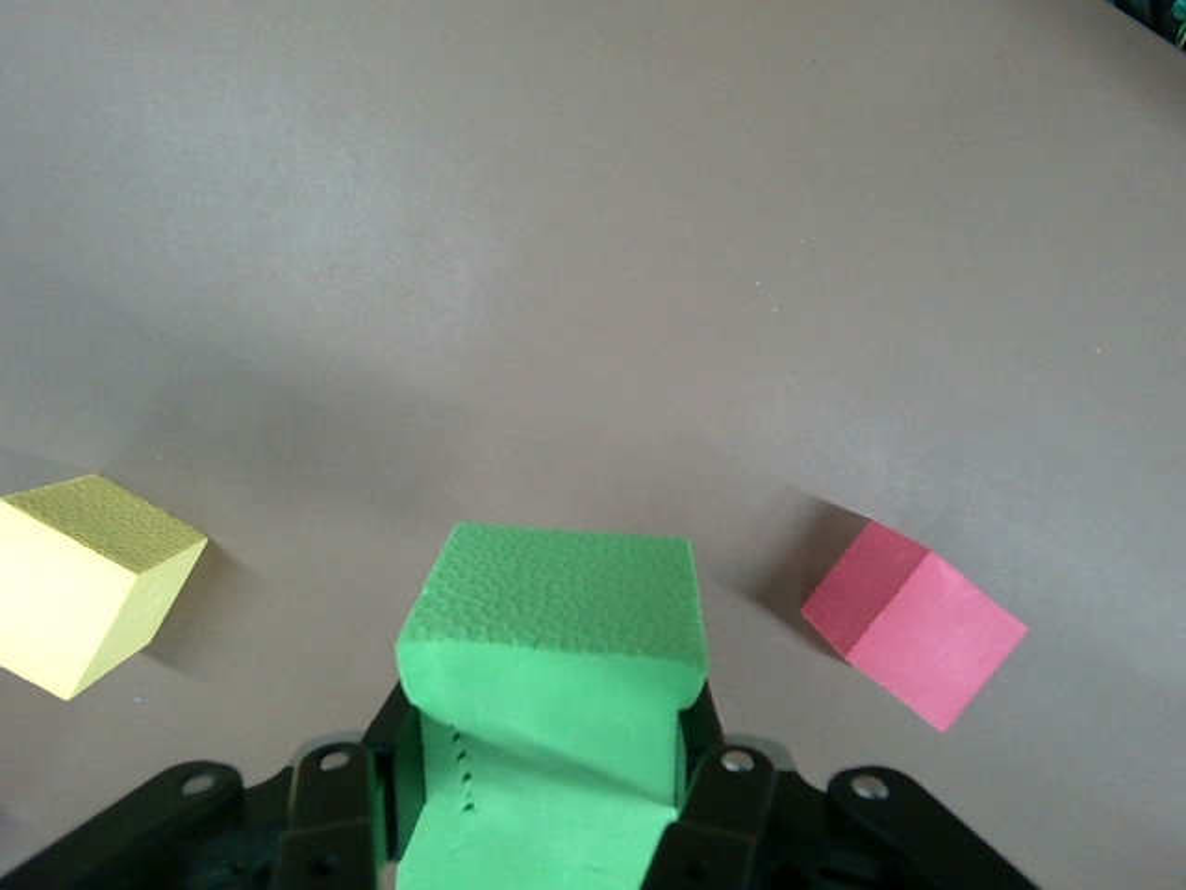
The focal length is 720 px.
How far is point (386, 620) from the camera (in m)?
0.352
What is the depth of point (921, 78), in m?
0.331
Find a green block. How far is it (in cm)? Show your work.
Pixel: (553, 653)
Endpoints: (419, 707), (686, 707)
Size in the image = 686 - 419 = 267 px
Physical size ~ 5.1 cm
Depth = focal length * physical size / size in the image = 720 * 5.1 / 267 = 13.8 cm
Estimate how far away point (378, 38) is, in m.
0.316
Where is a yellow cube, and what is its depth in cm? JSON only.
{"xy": [97, 564], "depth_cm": 28.2}
